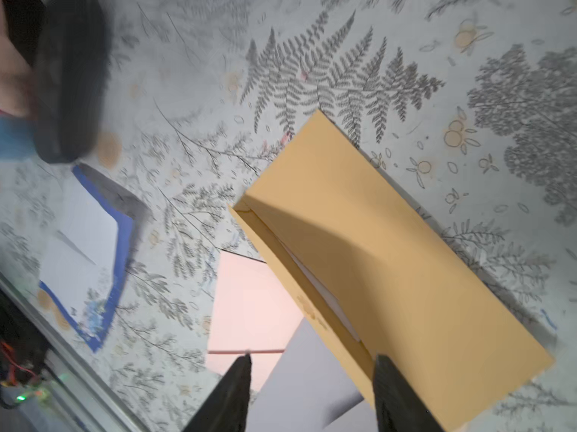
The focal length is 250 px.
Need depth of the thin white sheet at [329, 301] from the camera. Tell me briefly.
19.2 cm.
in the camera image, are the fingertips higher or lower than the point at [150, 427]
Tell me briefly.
In the camera image, the fingertips appear higher than the point at [150, 427].
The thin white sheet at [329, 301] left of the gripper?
No.
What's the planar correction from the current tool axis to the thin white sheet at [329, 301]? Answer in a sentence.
Move 1.2 cm right and 4.6 cm down.
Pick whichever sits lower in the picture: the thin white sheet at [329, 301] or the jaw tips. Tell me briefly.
In the picture, the jaw tips appear lower than the thin white sheet at [329, 301].
